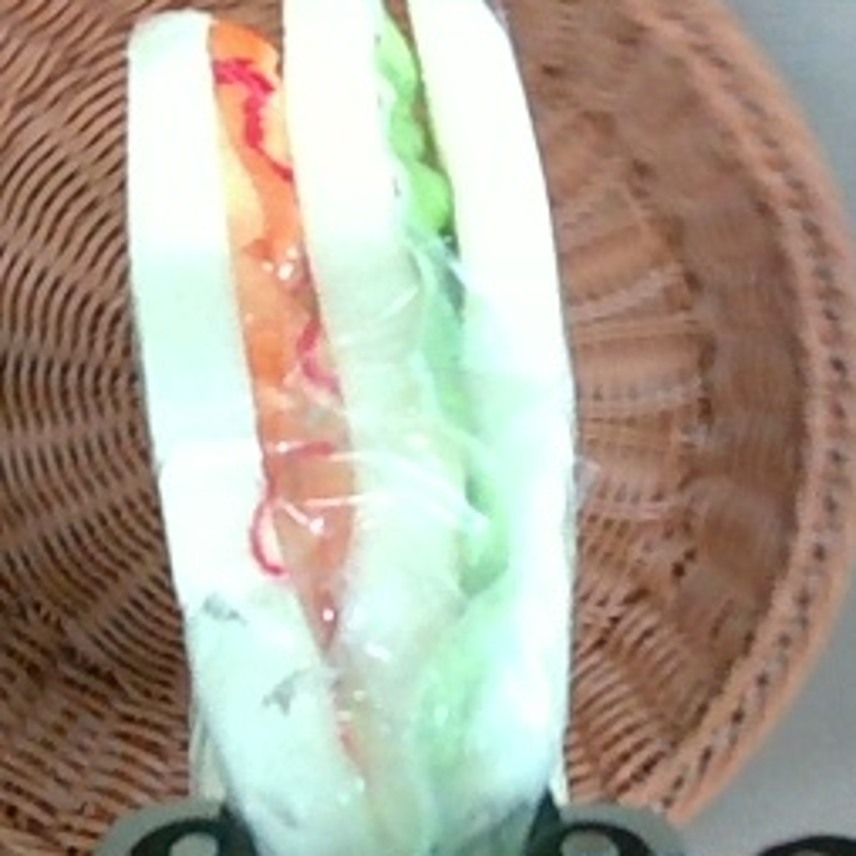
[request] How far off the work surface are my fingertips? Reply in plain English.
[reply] The tool tip's height over the work surface is 21.7 cm.
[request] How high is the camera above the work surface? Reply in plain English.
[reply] The camera is 36.9 cm above the work surface.
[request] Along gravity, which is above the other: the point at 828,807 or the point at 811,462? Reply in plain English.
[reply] The one that's higher is the point at 811,462.
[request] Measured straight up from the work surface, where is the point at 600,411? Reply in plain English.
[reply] Relative to the work surface, the height of the point at 600,411 is 1.7 cm.
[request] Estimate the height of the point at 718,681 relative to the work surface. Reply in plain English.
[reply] Relative to the work surface, the height of the point at 718,681 is 5.1 cm.
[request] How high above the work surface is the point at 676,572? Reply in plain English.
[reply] Measured up from the work surface, the point at 676,572 is at 1.9 cm.
